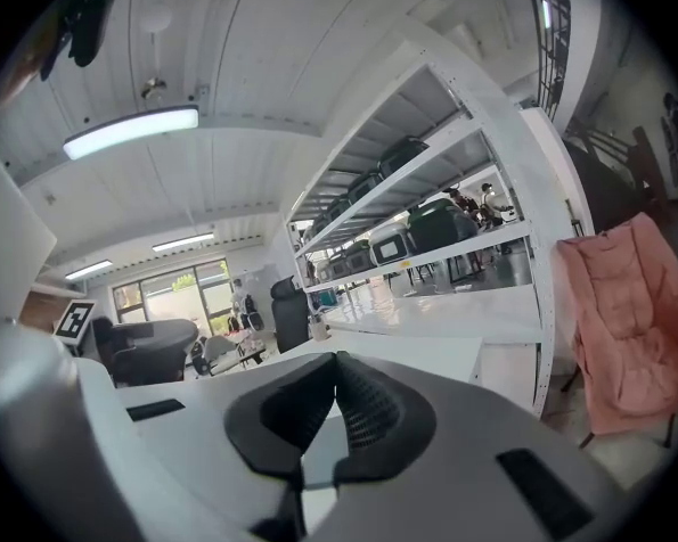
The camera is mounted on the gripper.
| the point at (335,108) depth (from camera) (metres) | 1.675 |
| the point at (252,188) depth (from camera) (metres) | 2.899 |
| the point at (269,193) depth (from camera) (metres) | 3.277 |
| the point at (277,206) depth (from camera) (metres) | 3.823 |
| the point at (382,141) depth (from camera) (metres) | 1.157 |
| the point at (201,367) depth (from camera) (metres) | 2.964 |
